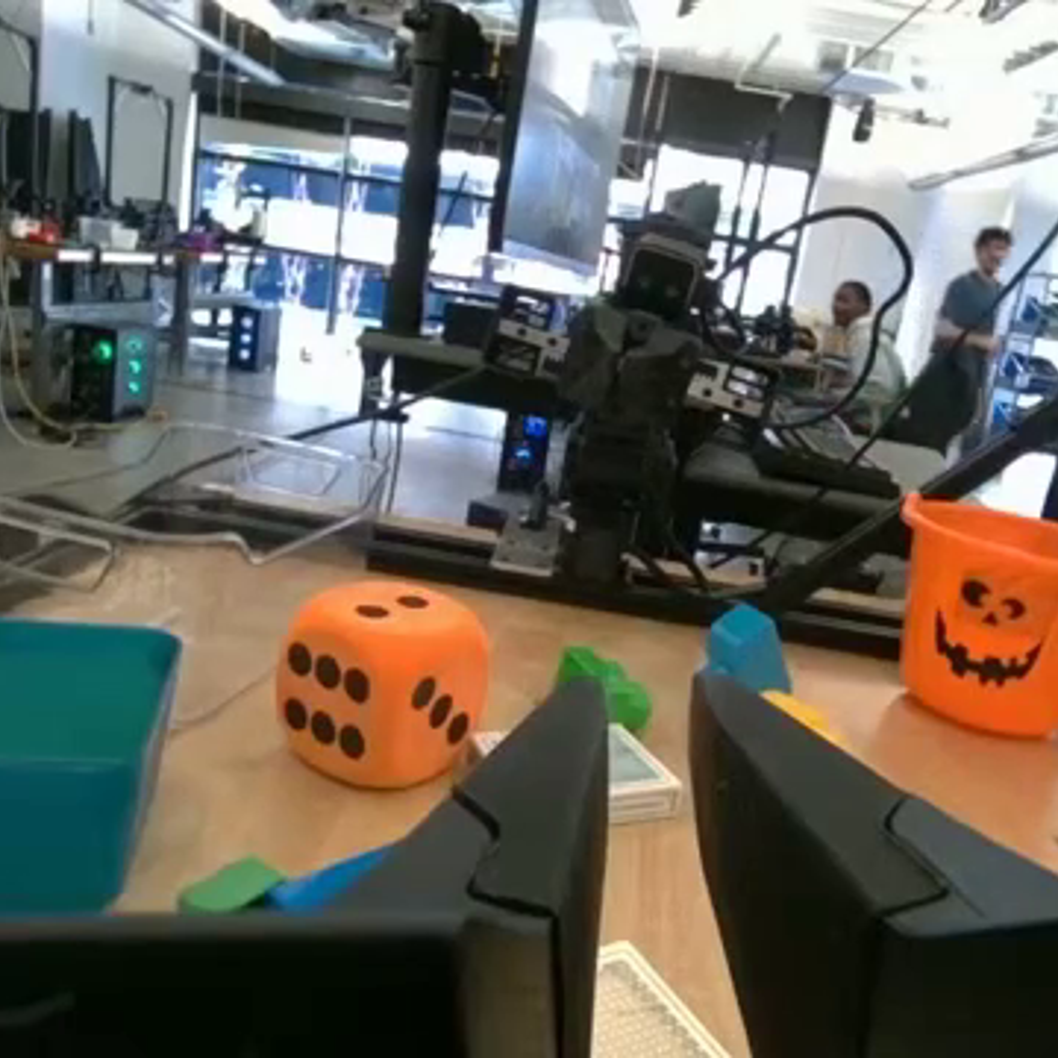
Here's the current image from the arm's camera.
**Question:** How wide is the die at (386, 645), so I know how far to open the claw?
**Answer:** 10.2 cm

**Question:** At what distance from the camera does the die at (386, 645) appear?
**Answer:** 44.1 cm

